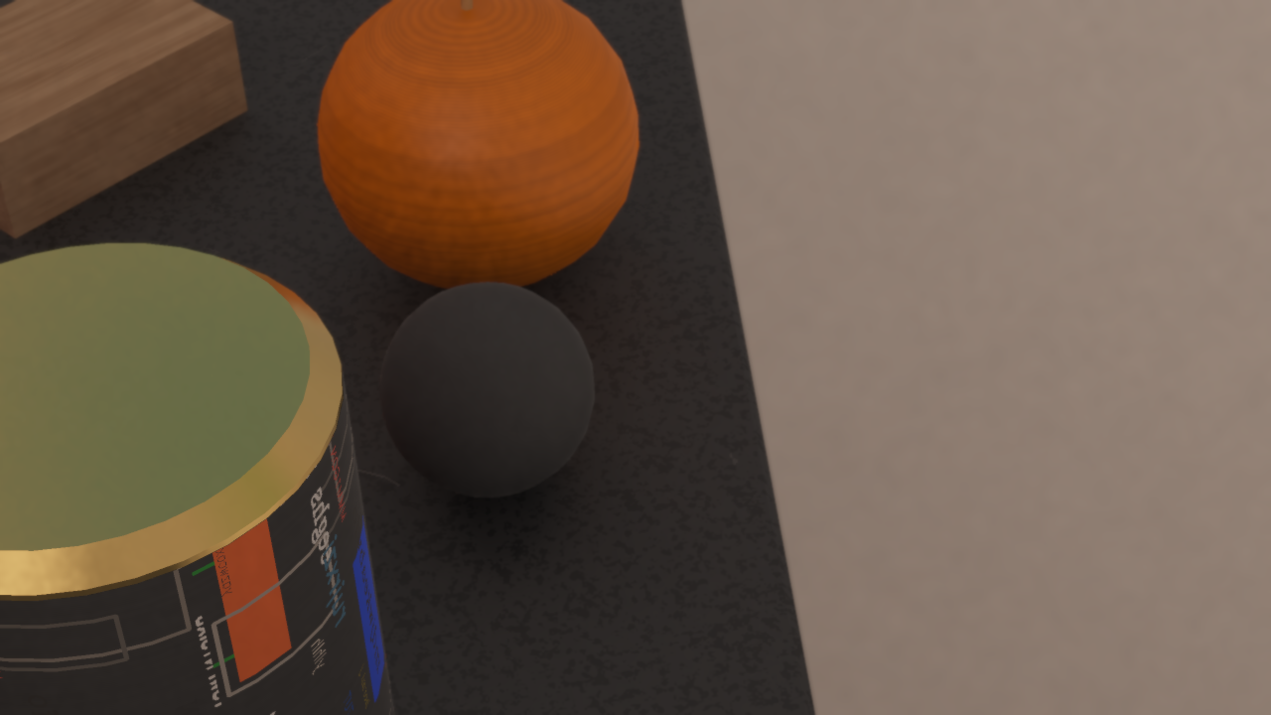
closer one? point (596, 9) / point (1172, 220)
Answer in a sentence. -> Point (596, 9) is closer.
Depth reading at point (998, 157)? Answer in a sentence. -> Its depth is about 68.2 inches.
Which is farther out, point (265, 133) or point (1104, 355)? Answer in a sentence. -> Point (1104, 355) is the more distant one.
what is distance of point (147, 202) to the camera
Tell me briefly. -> Depth: 21.1 inches.
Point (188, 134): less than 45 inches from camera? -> Yes
